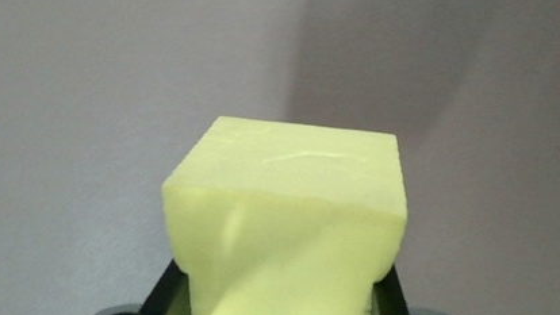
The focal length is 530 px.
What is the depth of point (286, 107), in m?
0.259
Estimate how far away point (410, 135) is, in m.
0.262
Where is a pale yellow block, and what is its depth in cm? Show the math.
Location: (286, 212)
Opposite edges: (171, 244), (389, 267)
Size in the image = √((389 - 171)² + (267 - 244)²) = 219 px
Physical size ≈ 5.7 cm
Distance = focal length · physical size / size in the image = 530 · 5.7 / 219 = 13.8 cm
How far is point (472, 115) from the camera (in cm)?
26.0
